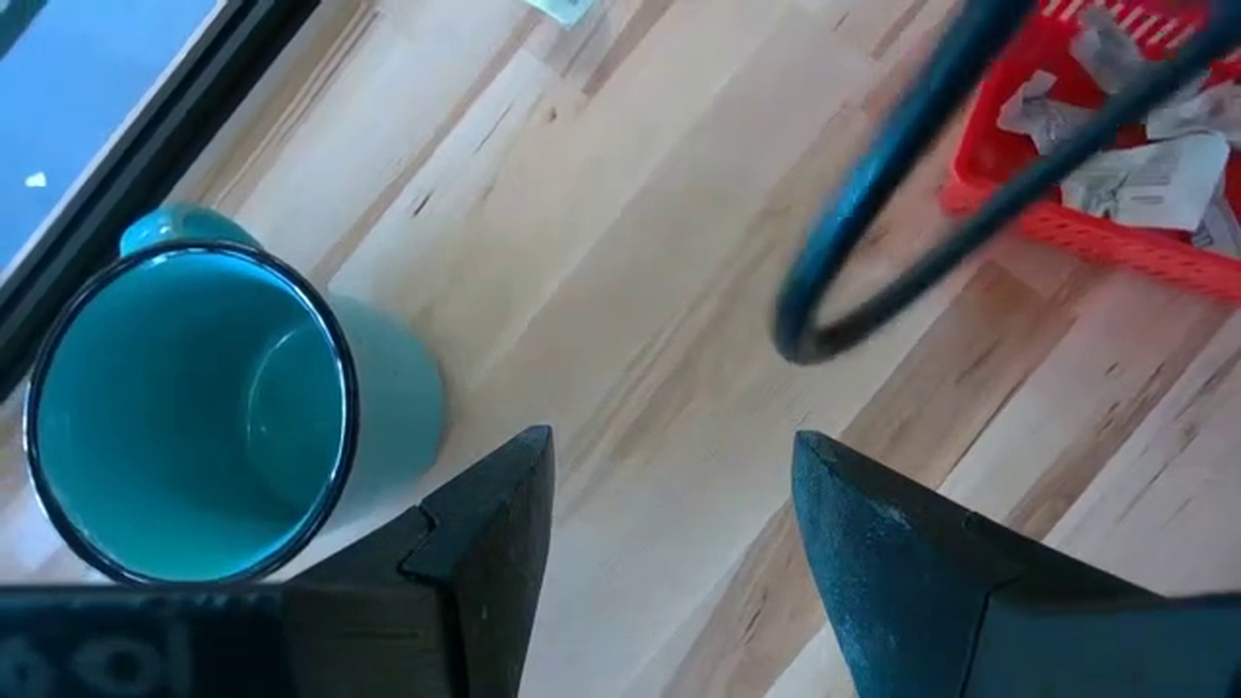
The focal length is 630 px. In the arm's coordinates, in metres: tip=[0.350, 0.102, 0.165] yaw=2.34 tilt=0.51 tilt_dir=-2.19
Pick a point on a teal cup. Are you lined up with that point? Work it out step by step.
Teal cup: pixel (235, 398)
Where the gripper would land: (689, 455)
Gap right in the picture ≈ -0.196 m
Gap up in the picture ≈ 0.024 m
Picture right, in the arm's axes = (cos(yaw), sin(yaw)) = (cos(2.34), sin(2.34)) = (-0.696, 0.718)
Picture up, in the arm's axes = (-sin(yaw), cos(yaw)) = (-0.718, -0.696)
Move = gap right × picture right + gap up × picture up = -0.196 × (-0.696, 0.718) + 0.024 × (-0.718, -0.696) = (0.119, -0.157) m
Goal = tip + move = (0.350, 0.102) + (0.119, -0.157) = (0.469, -0.055) m
Length of the move = √(0.119² + (-0.157)²) = 0.197 m
Lined up (within 0.02 m)? 0.197 ≥ 0.02, so no
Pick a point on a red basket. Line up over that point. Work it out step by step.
Red basket: pixel (993, 152)
Where the gripper would land: (689, 455)
Gap right in the picture ≈ 0.130 m
Gap up in the picture ≈ 0.127 m
Picture right, in the arm's axes = (cos(yaw), sin(yaw)) = (cos(2.34), sin(2.34)) = (-0.696, 0.718)
Picture up, in the arm's axes = (-sin(yaw), cos(yaw)) = (-0.718, -0.696)
Move = gap right × picture right + gap up × picture up = 0.130 × (-0.696, 0.718) + 0.127 × (-0.718, -0.696) = (-0.182, 0.005) m
Goal = tip + move = (0.350, 0.102) + (-0.182, 0.005) = (0.168, 0.107) m
Length of the move = √((-0.182)² + 0.005²) = 0.182 m
Lined up before the move (within 0.02 m)? 0.182 ≥ 0.02, so no
